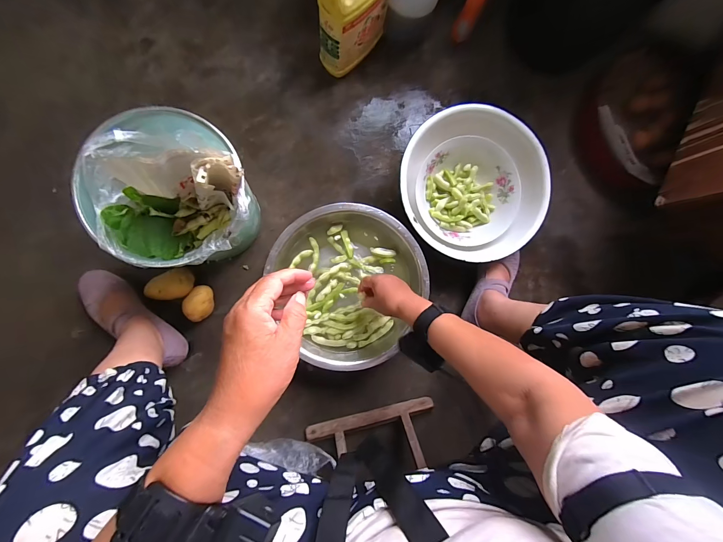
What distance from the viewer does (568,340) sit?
0.39 meters

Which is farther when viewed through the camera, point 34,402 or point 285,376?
point 34,402

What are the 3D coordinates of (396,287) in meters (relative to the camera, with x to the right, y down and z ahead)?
(0.055, 0.026, 0.489)

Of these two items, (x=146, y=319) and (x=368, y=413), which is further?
(x=368, y=413)

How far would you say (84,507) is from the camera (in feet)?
0.73

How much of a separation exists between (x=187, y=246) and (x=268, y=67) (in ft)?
1.37

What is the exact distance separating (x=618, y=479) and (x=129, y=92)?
0.88m

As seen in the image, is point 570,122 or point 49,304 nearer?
point 49,304

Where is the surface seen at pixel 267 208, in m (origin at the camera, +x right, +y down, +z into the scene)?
(-0.195, -0.131, 0.639)

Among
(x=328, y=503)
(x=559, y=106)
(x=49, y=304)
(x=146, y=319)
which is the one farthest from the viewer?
(x=559, y=106)

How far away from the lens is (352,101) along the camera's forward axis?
659 mm

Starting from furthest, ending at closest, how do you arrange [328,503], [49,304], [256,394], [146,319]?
1. [49,304]
2. [146,319]
3. [328,503]
4. [256,394]

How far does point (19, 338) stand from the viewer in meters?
0.58

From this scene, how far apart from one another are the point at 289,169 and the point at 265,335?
49.9cm

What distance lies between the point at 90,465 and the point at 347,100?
69.2 centimetres

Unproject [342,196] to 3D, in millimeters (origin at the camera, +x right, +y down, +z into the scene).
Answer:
(-41, -161, 658)

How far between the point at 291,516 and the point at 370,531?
85 millimetres

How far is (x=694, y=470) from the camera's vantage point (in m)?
0.26

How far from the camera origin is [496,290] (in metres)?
0.60

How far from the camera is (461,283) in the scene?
26.51 inches

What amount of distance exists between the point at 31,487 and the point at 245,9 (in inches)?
32.03

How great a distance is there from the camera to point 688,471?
263mm

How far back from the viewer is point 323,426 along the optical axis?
62.5cm
